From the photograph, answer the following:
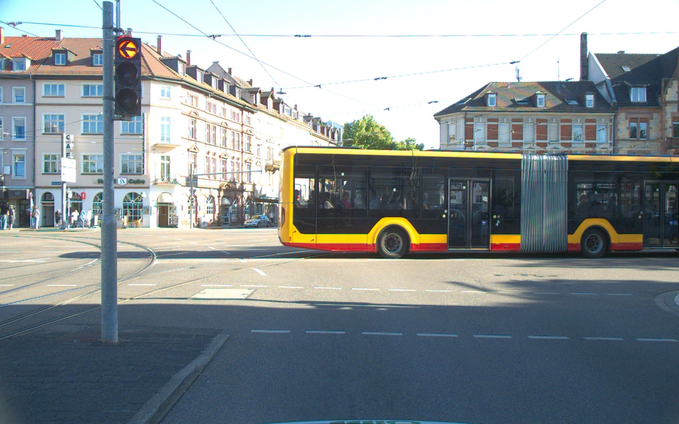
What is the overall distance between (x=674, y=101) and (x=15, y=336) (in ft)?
211

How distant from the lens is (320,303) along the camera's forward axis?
29.3ft

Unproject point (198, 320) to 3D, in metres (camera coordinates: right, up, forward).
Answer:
(-1.91, -1.39, 7.41)

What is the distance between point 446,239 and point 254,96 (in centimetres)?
6079

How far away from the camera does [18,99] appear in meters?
57.1

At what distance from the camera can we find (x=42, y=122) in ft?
187

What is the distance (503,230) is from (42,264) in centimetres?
1324

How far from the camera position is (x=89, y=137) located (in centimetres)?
5706

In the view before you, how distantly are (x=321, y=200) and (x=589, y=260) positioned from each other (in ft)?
28.0

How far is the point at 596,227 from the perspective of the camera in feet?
59.9

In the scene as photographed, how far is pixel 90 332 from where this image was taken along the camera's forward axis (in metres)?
6.64

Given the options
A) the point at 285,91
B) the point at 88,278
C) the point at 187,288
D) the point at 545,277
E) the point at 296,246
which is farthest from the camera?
the point at 285,91

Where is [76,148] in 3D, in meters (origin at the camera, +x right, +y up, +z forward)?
(-26.76, 5.67, 57.01)

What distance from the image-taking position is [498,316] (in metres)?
8.28

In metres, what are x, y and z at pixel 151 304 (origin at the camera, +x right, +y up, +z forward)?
(-2.88, -1.35, 8.48)

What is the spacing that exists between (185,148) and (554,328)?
2225 inches

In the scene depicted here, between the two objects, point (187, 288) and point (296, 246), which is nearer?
point (187, 288)

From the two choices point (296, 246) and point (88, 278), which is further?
point (296, 246)

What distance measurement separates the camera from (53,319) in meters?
7.43

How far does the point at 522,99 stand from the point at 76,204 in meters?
48.4

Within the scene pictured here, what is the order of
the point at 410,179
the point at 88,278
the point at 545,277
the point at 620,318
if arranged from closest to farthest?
the point at 620,318 → the point at 88,278 → the point at 545,277 → the point at 410,179

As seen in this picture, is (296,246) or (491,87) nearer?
(296,246)

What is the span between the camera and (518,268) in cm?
1489
